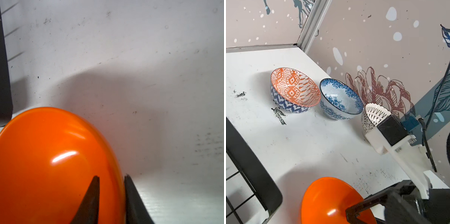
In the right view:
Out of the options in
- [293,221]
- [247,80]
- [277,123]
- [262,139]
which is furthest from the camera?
[247,80]

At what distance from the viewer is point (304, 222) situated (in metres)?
0.26

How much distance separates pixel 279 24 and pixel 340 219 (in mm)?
539

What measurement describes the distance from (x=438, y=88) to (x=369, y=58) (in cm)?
19.6

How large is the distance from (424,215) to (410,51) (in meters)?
0.44

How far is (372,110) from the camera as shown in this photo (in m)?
0.54

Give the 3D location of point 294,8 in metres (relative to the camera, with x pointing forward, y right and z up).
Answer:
(0.590, -0.143, 0.320)

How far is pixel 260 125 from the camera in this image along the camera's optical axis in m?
0.35

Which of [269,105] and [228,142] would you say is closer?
[228,142]

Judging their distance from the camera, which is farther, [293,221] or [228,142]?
[293,221]

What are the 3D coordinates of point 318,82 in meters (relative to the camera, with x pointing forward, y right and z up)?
(0.577, -0.061, 0.085)

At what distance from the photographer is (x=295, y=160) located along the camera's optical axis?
13.59 inches

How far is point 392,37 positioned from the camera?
588 millimetres

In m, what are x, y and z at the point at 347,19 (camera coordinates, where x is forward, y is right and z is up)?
(0.635, 0.029, 0.288)

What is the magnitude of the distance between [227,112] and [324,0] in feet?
1.66

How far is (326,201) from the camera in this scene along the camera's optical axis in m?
0.30

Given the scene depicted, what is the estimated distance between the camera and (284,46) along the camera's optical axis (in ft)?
2.10

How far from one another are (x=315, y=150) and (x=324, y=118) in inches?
4.22

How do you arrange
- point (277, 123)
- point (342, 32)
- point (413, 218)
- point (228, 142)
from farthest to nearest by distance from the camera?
point (342, 32)
point (277, 123)
point (228, 142)
point (413, 218)

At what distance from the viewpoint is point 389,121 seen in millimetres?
275

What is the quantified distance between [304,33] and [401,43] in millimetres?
336

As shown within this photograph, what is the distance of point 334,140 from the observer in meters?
0.44

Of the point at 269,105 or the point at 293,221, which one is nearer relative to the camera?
the point at 293,221
